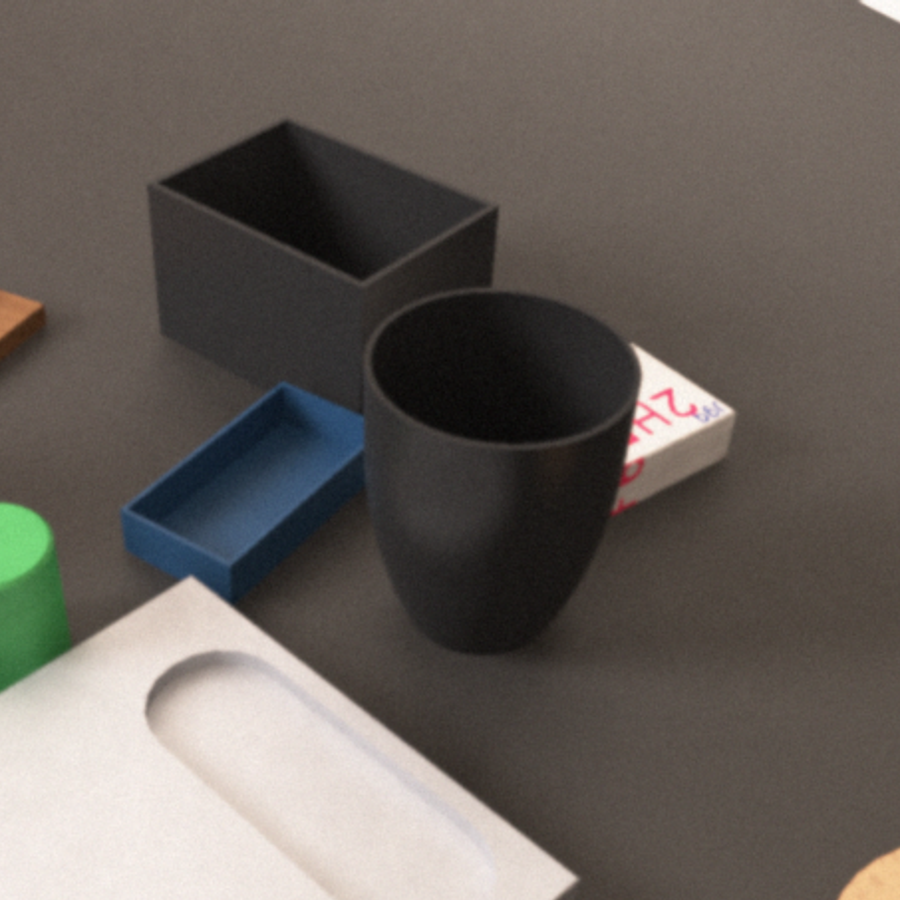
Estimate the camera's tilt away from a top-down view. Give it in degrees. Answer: 52
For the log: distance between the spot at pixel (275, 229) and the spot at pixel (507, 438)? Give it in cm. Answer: 18
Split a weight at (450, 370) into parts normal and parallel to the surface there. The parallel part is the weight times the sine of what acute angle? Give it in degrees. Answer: 87
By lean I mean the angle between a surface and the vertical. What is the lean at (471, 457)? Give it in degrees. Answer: 0
